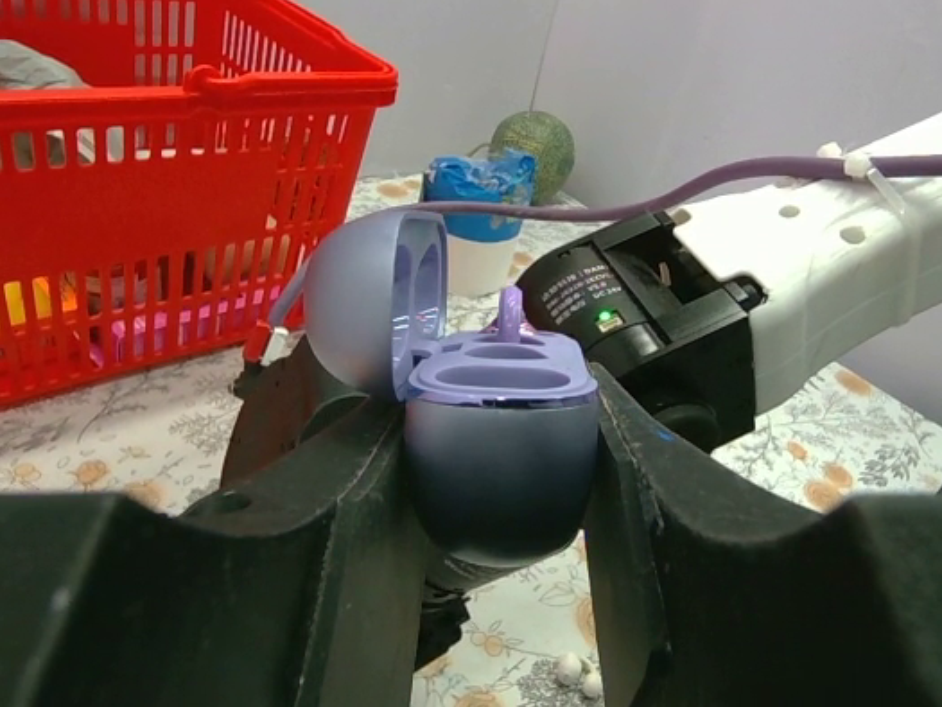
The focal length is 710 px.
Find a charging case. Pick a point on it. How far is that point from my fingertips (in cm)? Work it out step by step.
Where the fingertips would meet: at (506, 375), depth ≈ 14.9 cm
Charging case: at (501, 401), depth ≈ 8.7 cm
Forward = object depth - fingertip depth = 8.7 - 14.9 = -6.2 cm
Right of the fingertips ≈ 0.0 cm
Down from the fingertips ≈ -0.4 cm
Distance = sqrt(forward^2 + right^2 + down^2) = sqrt((-6.2)^2 + 0.0^2 + (-0.4)^2) = 6.2 cm
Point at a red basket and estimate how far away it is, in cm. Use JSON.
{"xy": [139, 212], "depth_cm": 44.9}
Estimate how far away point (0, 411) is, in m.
0.475
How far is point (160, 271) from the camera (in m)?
0.497
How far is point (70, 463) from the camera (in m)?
0.455
